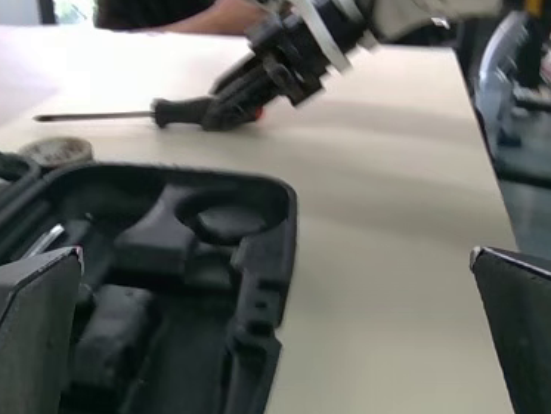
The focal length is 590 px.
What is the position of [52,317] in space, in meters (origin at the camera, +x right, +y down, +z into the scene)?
(-0.034, 0.017, 0.085)

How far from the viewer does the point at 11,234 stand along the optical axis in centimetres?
26.1

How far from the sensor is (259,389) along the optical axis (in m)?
0.166

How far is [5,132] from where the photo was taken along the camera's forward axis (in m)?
0.437

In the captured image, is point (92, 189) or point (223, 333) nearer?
point (223, 333)

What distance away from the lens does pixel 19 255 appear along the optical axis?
0.255 meters

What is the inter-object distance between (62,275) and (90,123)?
1.277 feet

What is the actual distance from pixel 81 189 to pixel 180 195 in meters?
0.059

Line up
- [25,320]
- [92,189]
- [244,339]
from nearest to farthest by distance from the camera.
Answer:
1. [25,320]
2. [244,339]
3. [92,189]

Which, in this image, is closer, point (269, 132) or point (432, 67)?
point (269, 132)

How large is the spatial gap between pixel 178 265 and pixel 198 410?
79 millimetres

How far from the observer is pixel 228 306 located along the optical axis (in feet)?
0.770

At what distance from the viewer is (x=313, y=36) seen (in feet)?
1.313

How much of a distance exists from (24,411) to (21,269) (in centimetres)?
2.1

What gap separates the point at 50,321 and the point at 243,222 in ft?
0.666

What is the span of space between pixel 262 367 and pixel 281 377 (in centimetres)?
3.5

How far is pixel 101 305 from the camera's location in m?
0.214

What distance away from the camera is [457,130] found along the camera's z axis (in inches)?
17.51

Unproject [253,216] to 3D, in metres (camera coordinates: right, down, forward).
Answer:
(-0.012, 0.005, 0.292)

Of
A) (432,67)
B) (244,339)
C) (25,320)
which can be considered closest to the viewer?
(25,320)

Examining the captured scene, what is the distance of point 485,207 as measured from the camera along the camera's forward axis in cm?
33.7

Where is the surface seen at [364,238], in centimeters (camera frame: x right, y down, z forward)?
(4.5, 1.7, 30.4)

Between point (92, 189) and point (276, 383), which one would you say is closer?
point (276, 383)
